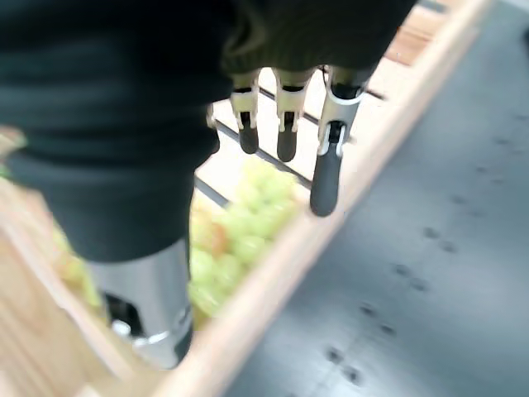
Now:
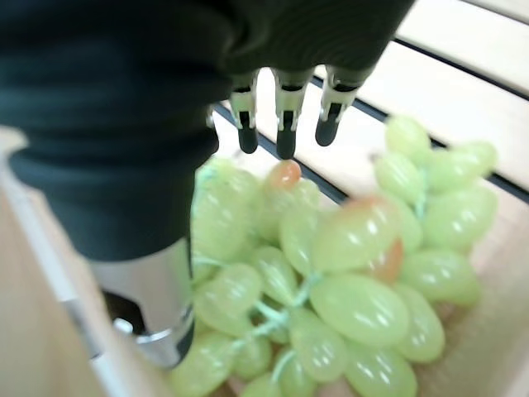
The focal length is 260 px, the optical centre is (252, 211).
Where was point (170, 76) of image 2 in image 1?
on the gripper
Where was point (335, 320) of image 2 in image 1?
[196, 288]
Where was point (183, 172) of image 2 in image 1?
on the gripper
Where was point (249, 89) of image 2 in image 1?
on the gripper
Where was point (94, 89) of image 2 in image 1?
on the gripper
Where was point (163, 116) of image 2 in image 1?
on the gripper
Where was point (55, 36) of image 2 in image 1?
on the gripper
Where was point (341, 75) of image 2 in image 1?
on the gripper
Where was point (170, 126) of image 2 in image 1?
on the gripper
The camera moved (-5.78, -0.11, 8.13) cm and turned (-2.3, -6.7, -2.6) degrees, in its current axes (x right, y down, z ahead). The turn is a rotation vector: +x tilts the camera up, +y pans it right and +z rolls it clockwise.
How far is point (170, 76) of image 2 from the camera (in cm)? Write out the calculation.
Match in image 1: it moves with the camera, so can't triangulate
Depth by eye ≈ 4.7 cm
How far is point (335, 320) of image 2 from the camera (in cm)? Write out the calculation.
Match in image 1: (196, 288)
Lens distortion: small
Without the rotation = (196, 288) rotated by (2.3, 6.7, 2.6) degrees = (225, 274)
Disparity in x = 225 − 335 = -110 px
Pixels from centre = 225 − 252 = -27 px
Depth = (focal length × move right − pixels from centre × move ahead) / disparity = (260 × (-5.78) − (-27) × 8.13) / (-110) = (-1502.8 − (-219.51)) / (-110) = -1283.29 / (-110) = 11.7 cm
